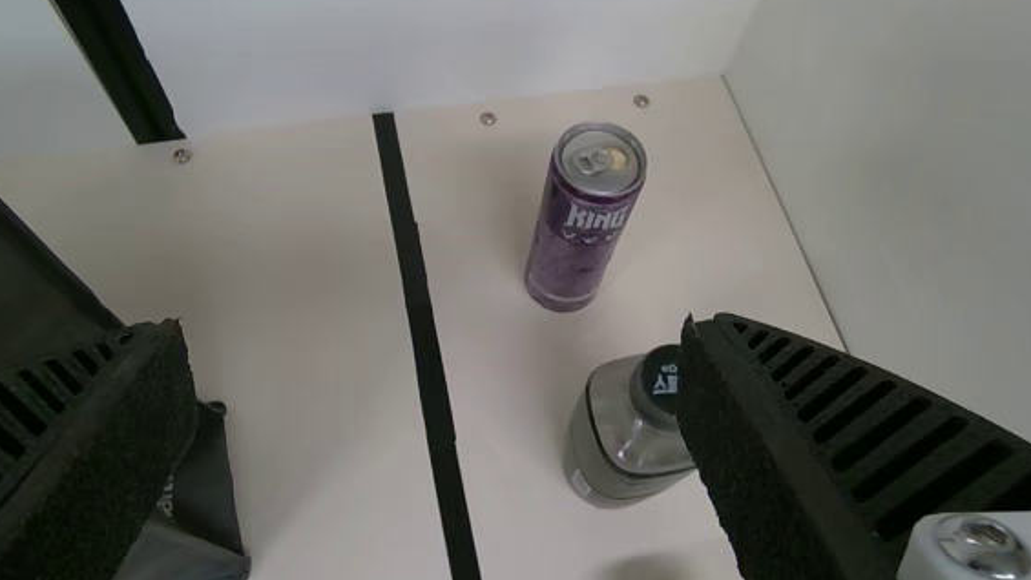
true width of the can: 2 in
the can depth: 17 in
